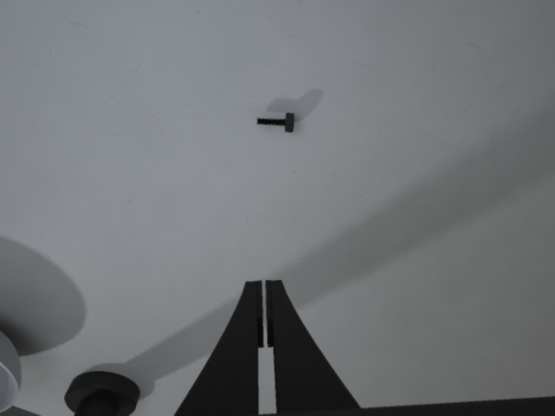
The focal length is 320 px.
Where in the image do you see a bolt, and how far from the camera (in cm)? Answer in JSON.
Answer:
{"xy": [280, 122], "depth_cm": 24.0}

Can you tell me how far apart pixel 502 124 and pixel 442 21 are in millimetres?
99

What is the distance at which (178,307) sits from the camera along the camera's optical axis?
0.35 m

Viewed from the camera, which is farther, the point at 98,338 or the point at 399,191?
the point at 98,338

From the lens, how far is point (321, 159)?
0.27 meters

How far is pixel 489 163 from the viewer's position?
0.27 meters

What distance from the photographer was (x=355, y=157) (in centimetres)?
26.7

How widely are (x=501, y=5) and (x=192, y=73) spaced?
21.5 cm

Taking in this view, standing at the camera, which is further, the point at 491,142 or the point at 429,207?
the point at 429,207

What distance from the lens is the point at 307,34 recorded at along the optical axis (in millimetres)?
218

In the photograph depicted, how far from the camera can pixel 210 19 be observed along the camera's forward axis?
0.693 ft

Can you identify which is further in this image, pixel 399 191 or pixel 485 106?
pixel 399 191

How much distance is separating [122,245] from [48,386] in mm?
282

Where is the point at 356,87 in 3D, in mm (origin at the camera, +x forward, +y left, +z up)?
(238, -59, 90)

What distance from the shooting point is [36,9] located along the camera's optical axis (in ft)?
0.67

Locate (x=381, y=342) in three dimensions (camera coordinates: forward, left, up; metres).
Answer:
(0.402, -0.132, -0.170)

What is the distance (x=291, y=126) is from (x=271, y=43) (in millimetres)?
57

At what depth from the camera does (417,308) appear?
37.0 centimetres
